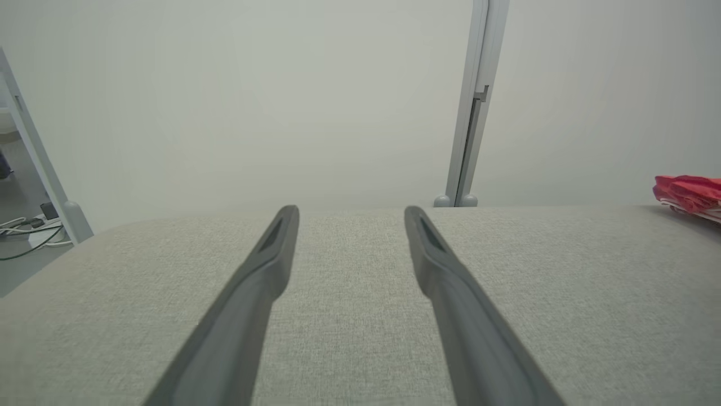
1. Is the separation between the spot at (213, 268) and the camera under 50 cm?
yes
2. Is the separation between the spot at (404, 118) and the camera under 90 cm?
yes
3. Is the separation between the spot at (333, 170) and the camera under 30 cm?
no
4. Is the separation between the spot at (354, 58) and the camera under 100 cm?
yes
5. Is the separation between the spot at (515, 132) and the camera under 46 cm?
no
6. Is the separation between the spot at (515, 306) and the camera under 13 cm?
no
